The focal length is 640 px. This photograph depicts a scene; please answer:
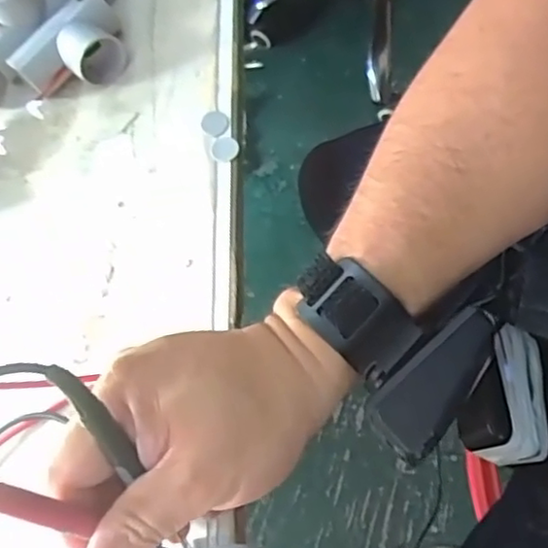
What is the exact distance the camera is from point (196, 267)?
0.372 metres

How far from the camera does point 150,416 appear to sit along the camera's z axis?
0.258m

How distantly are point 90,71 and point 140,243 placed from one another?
0.451 feet

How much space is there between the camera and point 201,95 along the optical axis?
1.379ft

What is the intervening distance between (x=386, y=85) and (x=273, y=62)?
0.945ft

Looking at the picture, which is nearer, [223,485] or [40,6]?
[223,485]

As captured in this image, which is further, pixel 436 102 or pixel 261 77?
pixel 261 77

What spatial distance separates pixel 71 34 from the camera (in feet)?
1.374

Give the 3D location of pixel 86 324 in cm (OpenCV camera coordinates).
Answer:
(-10.5, 2.8, 37.3)

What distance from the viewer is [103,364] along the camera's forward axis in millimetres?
363

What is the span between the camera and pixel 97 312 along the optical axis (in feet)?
1.230

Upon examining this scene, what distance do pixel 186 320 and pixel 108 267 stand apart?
0.061m

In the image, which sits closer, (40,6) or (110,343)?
(110,343)

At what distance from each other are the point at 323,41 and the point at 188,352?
4.014ft

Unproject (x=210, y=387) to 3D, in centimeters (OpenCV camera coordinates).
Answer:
(-2.5, 4.4, 25.6)

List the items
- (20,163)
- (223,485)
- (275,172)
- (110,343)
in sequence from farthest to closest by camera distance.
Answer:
1. (275,172)
2. (20,163)
3. (110,343)
4. (223,485)

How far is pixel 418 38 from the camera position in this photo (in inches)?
51.54

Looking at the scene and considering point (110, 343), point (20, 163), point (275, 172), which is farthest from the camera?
point (275, 172)

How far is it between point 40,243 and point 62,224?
1.7 cm

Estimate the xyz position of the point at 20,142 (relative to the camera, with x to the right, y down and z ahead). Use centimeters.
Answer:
(-17.0, -8.9, 43.9)

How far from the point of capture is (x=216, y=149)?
39.8 centimetres

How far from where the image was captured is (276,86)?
1.353 metres

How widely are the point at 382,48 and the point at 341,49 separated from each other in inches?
5.77
